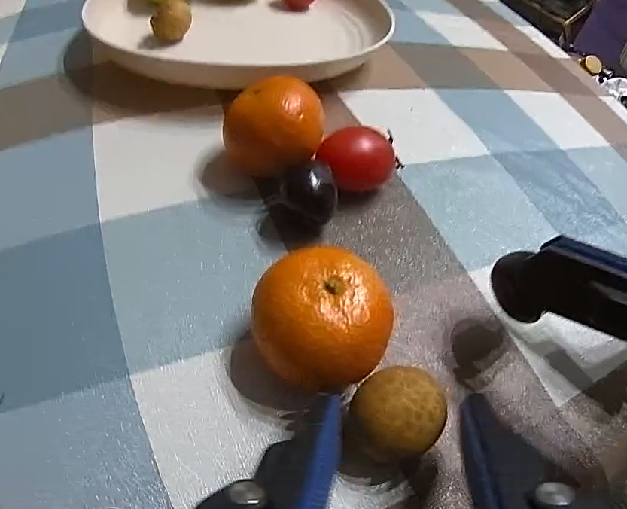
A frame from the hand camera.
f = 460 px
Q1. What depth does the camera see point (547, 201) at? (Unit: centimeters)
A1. 22.2 cm

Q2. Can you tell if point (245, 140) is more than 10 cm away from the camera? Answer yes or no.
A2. yes

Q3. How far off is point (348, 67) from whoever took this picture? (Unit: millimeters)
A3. 230 mm

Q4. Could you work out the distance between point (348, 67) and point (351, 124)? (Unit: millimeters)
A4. 32 mm

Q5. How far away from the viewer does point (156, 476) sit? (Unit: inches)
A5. 4.5 in

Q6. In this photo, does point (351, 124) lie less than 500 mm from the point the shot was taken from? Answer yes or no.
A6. yes

